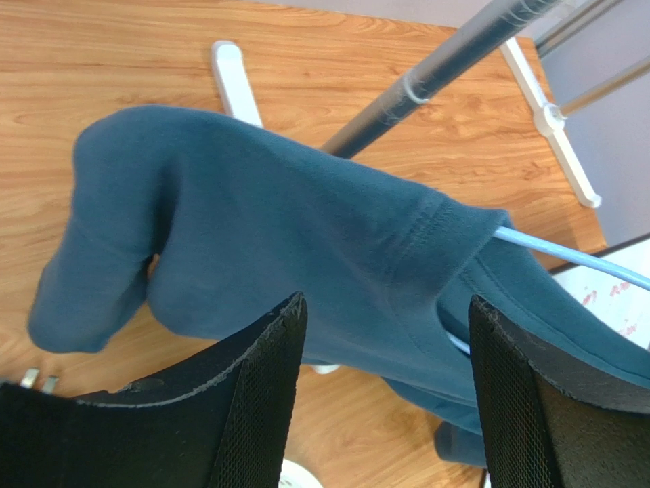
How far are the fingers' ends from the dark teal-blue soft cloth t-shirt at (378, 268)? 0.8 in.
